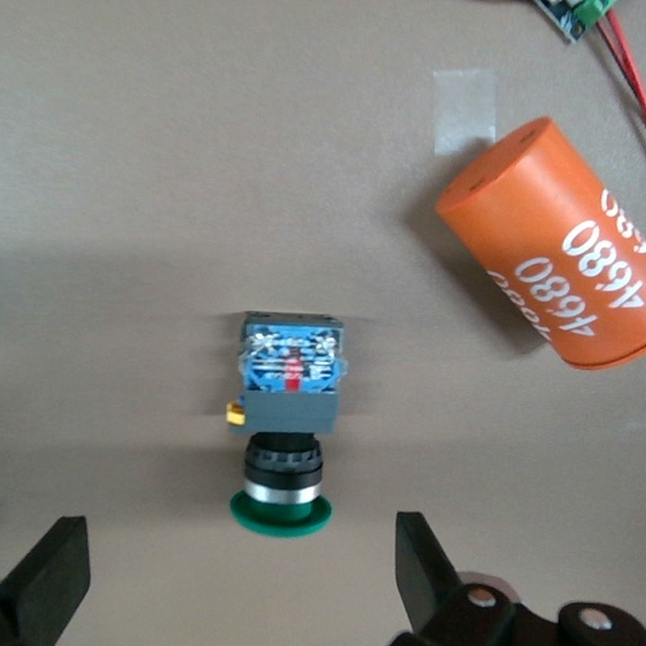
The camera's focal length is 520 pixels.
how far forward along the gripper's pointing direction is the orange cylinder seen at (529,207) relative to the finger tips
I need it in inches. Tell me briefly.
Approx. 0.2 in.
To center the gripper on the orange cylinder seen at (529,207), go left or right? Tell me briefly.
Right.
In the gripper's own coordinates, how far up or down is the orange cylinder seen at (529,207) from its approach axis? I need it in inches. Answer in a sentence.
Go 3.9 in up.
